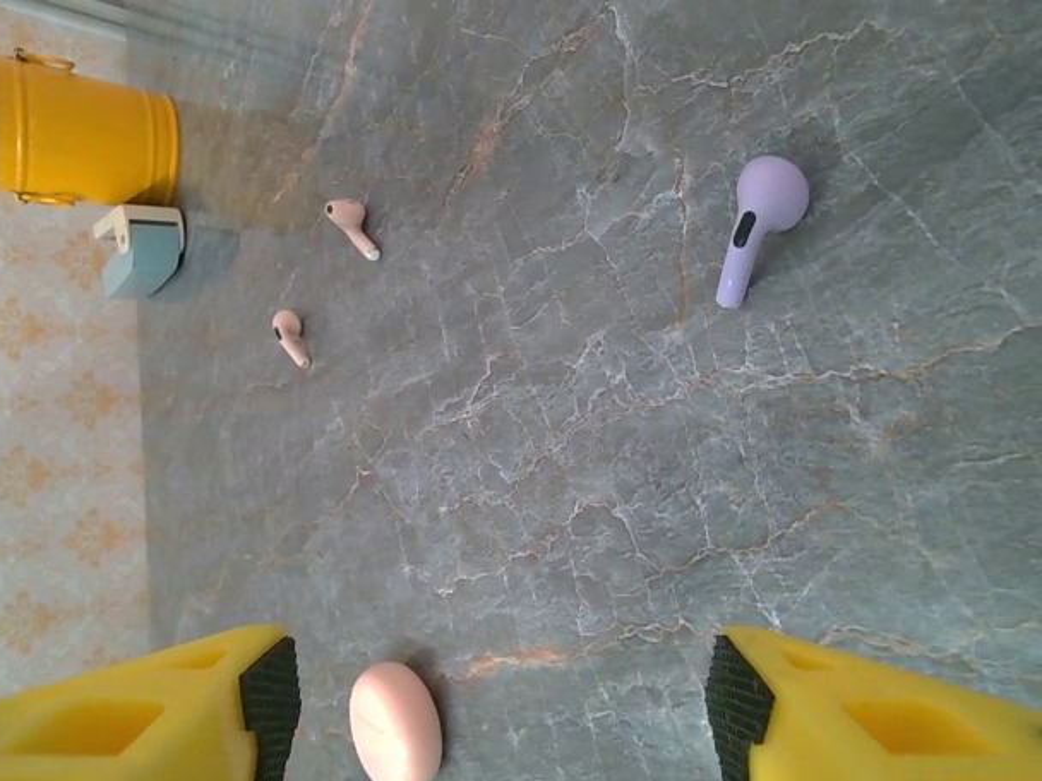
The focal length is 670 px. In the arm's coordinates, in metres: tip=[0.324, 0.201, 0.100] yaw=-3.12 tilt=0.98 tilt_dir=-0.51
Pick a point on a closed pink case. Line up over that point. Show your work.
Closed pink case: pixel (396, 728)
Where the gripper would land: (807, 563)
Gap right in the image ≈ -0.144 m
Gap up in the image ≈ -0.088 m
Image right, in the arm's axes = (cos(yaw), sin(yaw)) = (cos(-3.12), sin(-3.12)) = (-1.000, -0.022)
Image up, in the arm's axes = (-sin(yaw), cos(yaw)) = (0.022, -1.000)
Move = gap right × image right + gap up × image up = -0.144 × (-1.000, -0.022) + (-0.088) × (0.022, -1.000) = (0.142, 0.091) m
Goal = tip + move = (0.324, 0.201) + (0.142, 0.091) = (0.466, 0.292) m
Length of the move = √(0.142² + 0.091²) = 0.169 m
Lined up before the move (within 0.02 m)? 0.169 ≥ 0.02, so no
